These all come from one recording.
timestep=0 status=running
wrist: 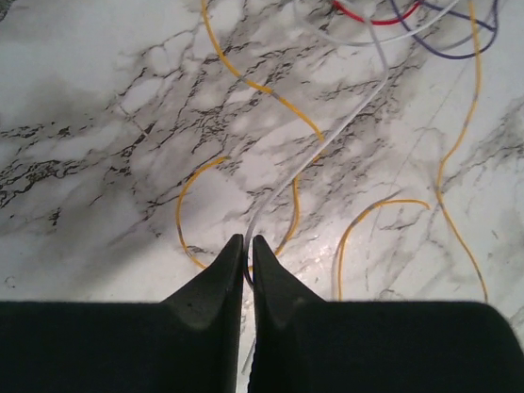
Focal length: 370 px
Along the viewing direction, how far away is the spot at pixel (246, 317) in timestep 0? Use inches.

4.6

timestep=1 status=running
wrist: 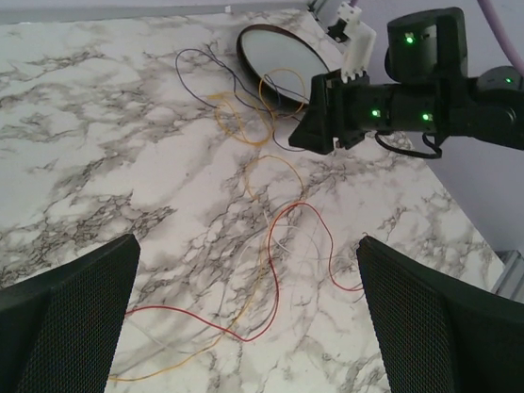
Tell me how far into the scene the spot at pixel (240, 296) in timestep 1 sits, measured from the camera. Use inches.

17.5

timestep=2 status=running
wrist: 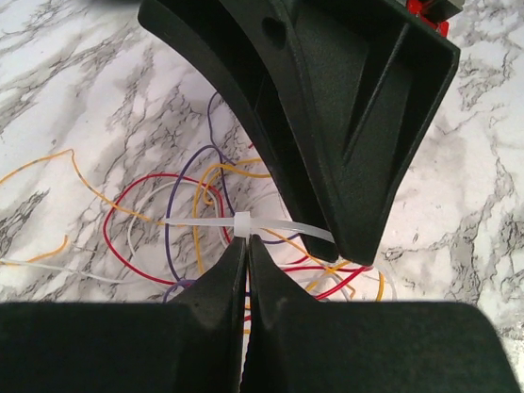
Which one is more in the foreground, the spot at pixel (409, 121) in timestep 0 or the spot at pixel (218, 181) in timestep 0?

spot at pixel (218, 181) in timestep 0

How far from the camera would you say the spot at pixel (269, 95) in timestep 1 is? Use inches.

24.8

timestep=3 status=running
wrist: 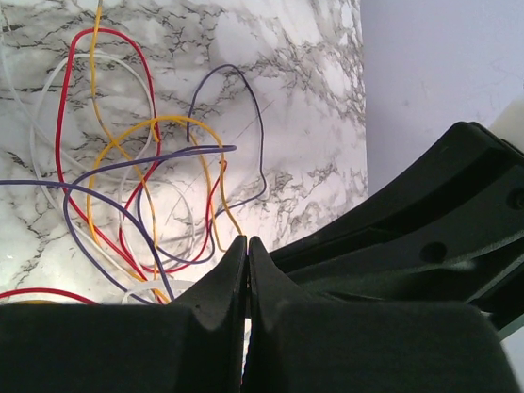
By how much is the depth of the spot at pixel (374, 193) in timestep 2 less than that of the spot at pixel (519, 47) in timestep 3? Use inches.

18.4

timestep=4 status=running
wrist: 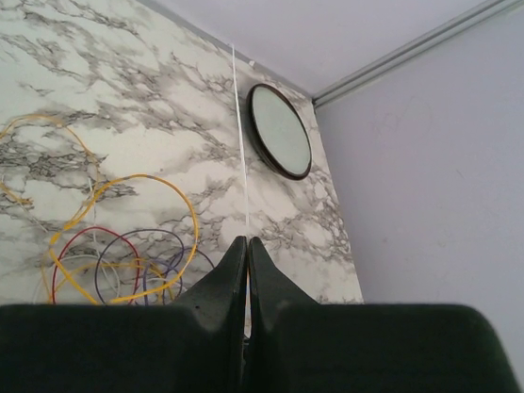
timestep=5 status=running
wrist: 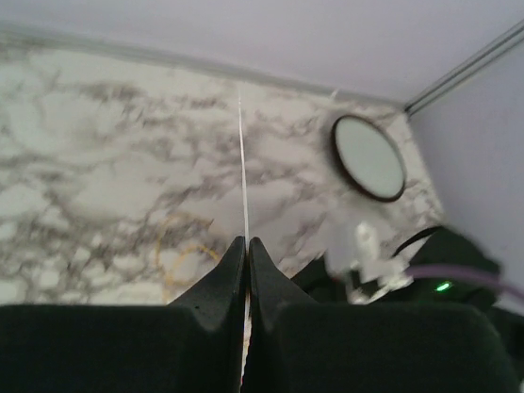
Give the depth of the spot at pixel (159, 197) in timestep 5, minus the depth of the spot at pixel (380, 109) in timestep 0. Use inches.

12.2

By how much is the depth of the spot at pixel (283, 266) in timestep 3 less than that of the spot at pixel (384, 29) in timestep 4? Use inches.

26.1

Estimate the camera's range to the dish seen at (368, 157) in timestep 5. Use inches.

30.2

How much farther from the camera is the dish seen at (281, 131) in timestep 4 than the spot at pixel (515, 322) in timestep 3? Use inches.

23.1

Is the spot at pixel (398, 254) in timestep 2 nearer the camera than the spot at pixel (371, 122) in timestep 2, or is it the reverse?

spot at pixel (371, 122) in timestep 2

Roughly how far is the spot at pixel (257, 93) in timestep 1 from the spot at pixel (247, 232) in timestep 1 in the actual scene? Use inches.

10.4

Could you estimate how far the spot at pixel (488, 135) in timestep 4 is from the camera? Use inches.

30.8

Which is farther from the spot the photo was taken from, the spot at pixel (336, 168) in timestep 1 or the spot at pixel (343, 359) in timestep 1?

spot at pixel (336, 168) in timestep 1

